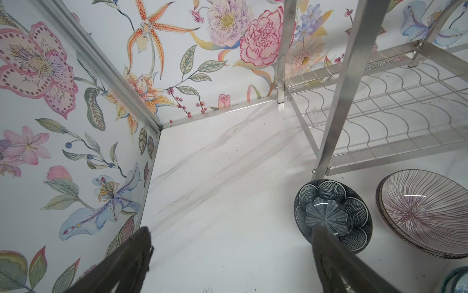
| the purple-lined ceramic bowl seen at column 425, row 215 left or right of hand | right |
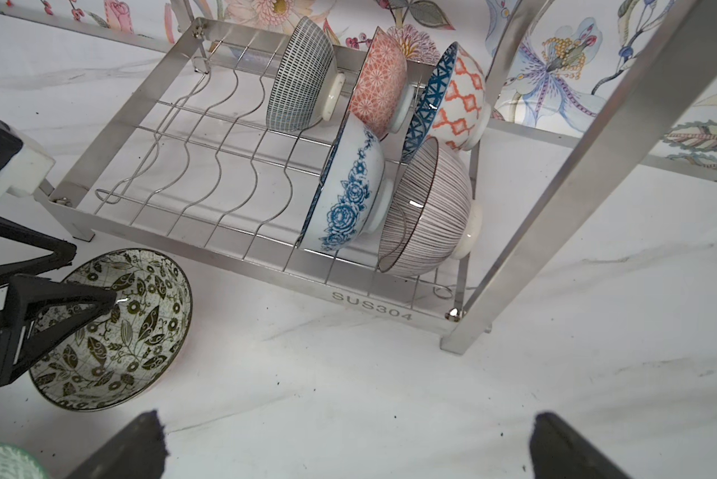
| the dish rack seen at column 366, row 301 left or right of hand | right |
